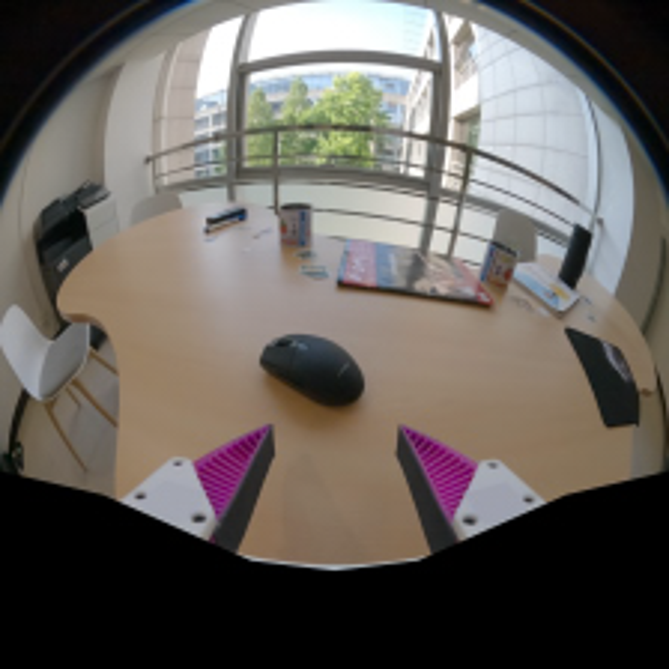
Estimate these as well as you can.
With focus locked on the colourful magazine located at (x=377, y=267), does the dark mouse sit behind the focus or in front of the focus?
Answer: in front of the focus
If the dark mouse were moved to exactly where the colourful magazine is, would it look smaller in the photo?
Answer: yes
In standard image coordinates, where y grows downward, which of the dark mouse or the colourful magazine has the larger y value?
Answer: the dark mouse
